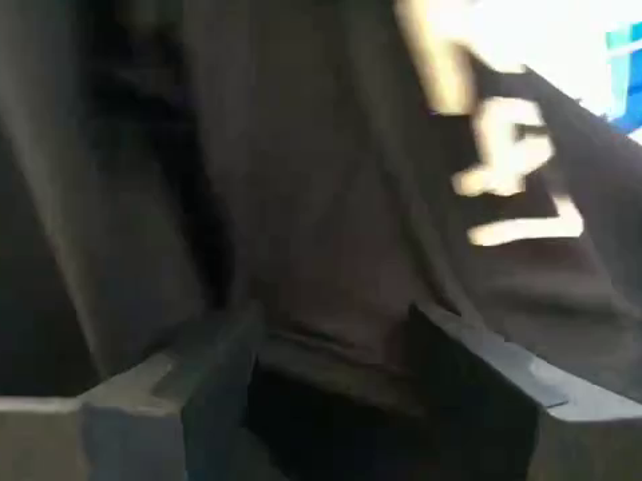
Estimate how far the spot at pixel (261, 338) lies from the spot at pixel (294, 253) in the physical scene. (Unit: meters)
0.022 m

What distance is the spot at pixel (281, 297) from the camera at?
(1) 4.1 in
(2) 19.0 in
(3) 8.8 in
(1)

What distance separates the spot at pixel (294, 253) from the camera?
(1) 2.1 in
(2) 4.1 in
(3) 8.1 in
(2)

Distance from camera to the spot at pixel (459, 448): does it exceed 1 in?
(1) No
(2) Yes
(2)

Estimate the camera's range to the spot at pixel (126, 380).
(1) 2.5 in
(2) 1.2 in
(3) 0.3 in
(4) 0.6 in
(1)

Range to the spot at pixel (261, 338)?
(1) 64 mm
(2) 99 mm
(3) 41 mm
(2)

